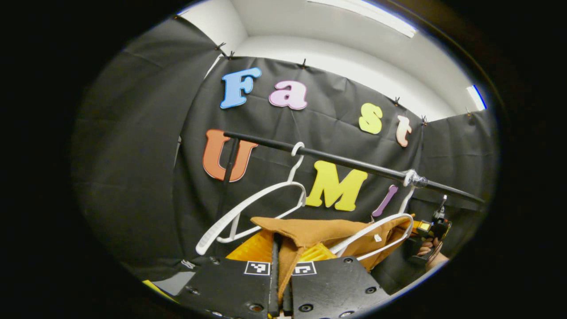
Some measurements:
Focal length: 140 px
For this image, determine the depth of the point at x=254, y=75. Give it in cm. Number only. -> 62.6
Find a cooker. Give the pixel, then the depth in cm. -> No cooker visible.
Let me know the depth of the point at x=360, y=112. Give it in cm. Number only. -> 66.8
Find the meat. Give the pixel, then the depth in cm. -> No meat visible.
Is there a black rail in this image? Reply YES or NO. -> YES.
